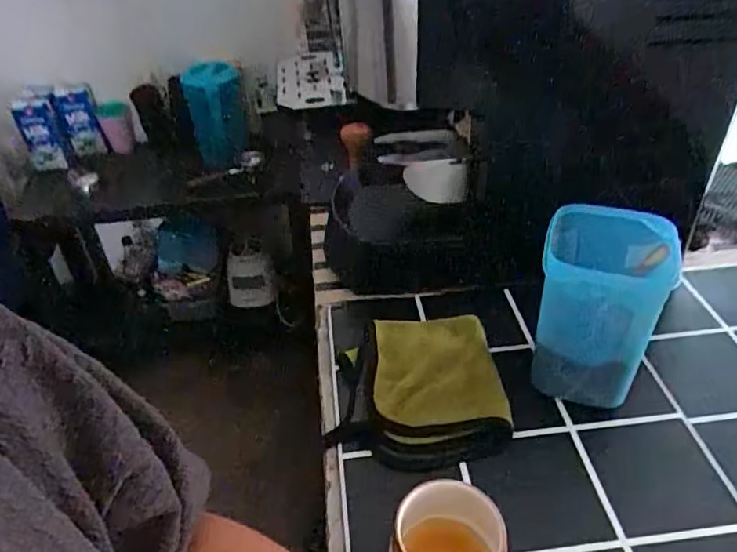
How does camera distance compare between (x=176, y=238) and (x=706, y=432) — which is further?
(x=176, y=238)

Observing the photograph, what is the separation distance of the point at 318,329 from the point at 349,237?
0.571 ft

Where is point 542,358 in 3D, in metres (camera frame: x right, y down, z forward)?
(0.156, 0.074, 0.508)

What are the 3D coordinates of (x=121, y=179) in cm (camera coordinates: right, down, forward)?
(-75.3, -29.3, 173.6)

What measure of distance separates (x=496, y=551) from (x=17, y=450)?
0.27 metres

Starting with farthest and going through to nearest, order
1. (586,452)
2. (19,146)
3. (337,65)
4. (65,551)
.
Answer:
(19,146), (337,65), (586,452), (65,551)

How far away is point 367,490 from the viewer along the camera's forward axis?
17.92 inches

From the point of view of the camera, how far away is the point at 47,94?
1.61m

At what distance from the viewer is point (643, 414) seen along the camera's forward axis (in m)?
0.50

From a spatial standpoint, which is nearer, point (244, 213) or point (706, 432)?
point (706, 432)

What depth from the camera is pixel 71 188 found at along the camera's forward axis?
5.601 feet

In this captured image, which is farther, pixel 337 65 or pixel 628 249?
pixel 337 65

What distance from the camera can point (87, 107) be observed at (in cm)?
167.3

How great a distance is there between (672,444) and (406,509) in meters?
0.25

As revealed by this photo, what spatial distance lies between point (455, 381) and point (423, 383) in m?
0.03

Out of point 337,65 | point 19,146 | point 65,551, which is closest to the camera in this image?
point 65,551

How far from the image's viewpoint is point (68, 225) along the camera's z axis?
1.81 m

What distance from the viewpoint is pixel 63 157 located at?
5.478ft

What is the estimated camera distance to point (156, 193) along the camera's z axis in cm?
173.6

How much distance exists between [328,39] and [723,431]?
988 mm

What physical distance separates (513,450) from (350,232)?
1.179 ft

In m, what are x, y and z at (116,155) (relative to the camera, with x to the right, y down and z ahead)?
(-0.776, -0.370, 1.750)

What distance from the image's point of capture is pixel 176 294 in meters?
1.89
